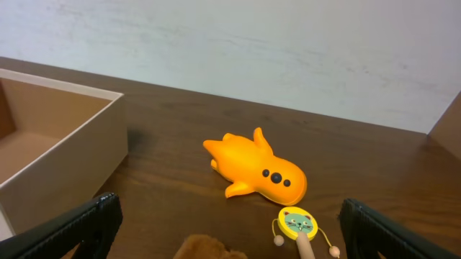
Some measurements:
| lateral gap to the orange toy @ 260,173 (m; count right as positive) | +0.040 |
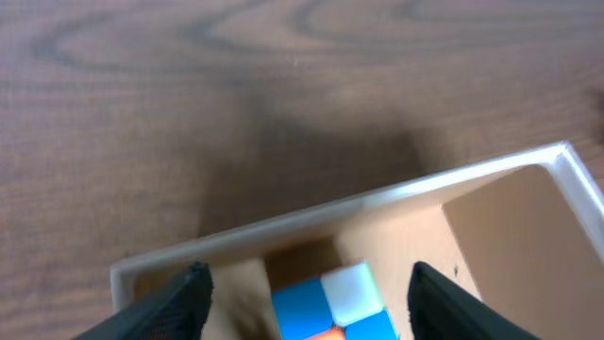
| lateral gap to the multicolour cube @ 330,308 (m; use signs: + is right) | +0.013 |
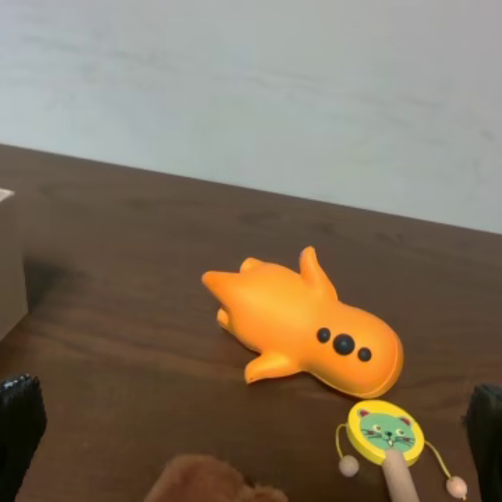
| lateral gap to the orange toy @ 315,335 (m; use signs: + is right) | +0.042 |
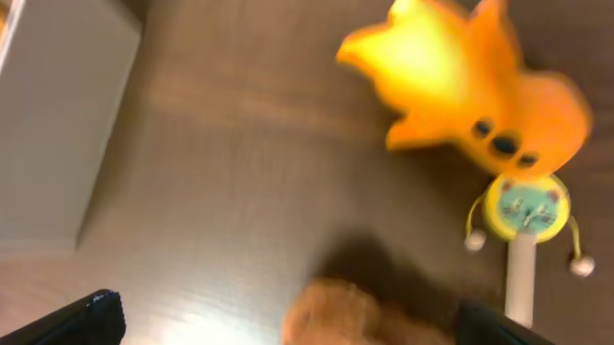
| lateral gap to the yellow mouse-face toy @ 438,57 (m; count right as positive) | +0.085 |
